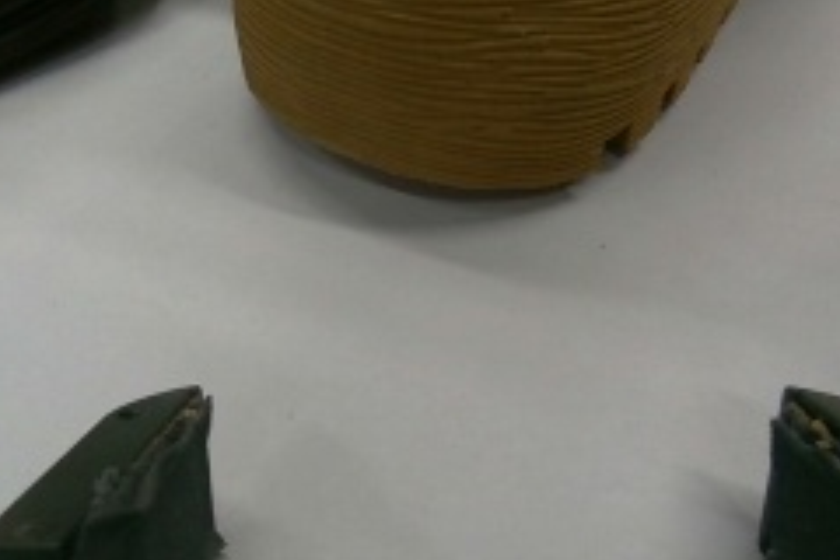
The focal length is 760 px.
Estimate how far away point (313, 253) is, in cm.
13.5
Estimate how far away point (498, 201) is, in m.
0.142
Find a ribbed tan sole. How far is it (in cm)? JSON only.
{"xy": [467, 78], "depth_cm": 11.8}
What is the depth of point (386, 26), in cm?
11.4
